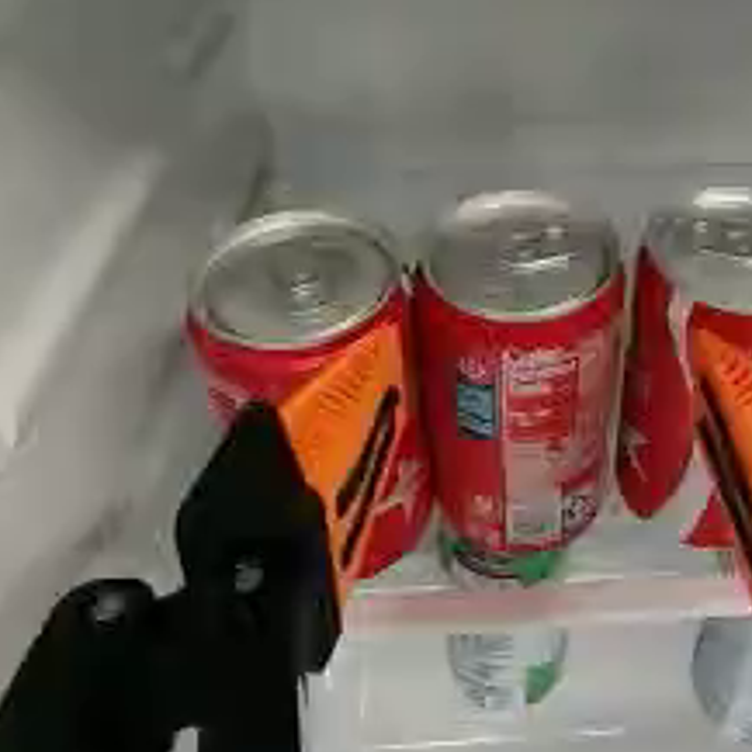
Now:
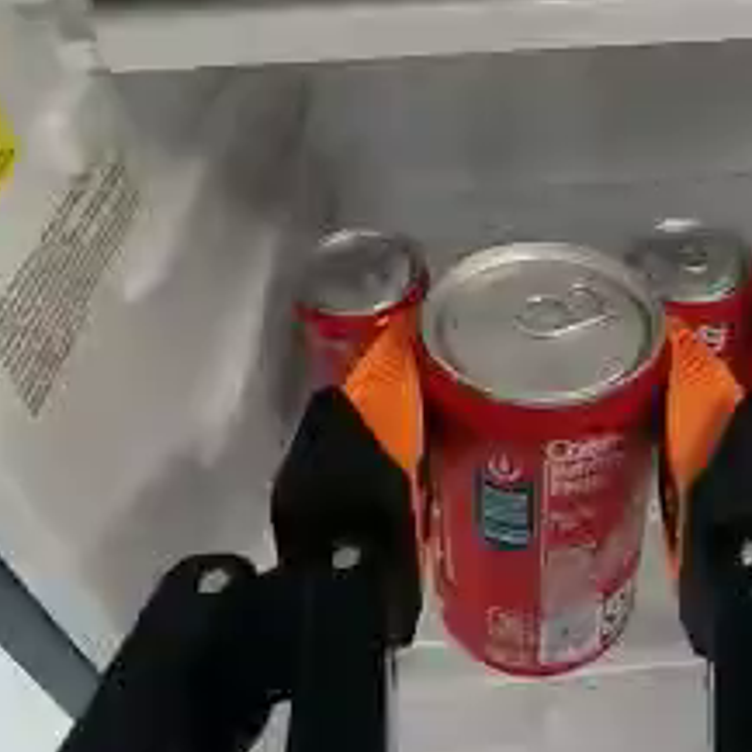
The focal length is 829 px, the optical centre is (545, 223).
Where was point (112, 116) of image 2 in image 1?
out of view
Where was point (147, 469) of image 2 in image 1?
out of view
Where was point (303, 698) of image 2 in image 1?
on the gripper
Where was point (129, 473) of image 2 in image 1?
out of view
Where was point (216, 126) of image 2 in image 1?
out of view
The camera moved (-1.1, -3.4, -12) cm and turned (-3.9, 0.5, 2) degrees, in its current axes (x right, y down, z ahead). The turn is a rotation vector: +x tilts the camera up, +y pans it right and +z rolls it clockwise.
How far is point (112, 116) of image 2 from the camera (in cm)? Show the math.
Match in image 1: out of view, so can't triangulate
Depth by eye ≈ 24.6 cm
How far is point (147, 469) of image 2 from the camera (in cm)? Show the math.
Match in image 1: out of view, so can't triangulate
Depth by eye ≈ 25.9 cm
